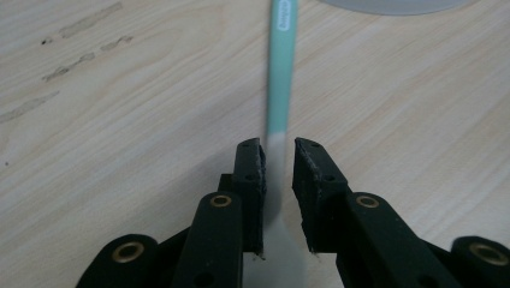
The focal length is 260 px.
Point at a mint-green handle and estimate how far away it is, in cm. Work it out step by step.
Location: (284, 61)
Opposite edges: (270, 66), (293, 67)
Apparent span = √((293 - 270)² + (67 - 66)²) = 23 px
Actual span ≈ 1.3 cm
Distance = focal length · actual span / apparent span = 260 · 1.3 / 23 = 14.7 cm
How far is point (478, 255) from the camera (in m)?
0.055
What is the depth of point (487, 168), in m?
0.132
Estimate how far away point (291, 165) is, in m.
0.114
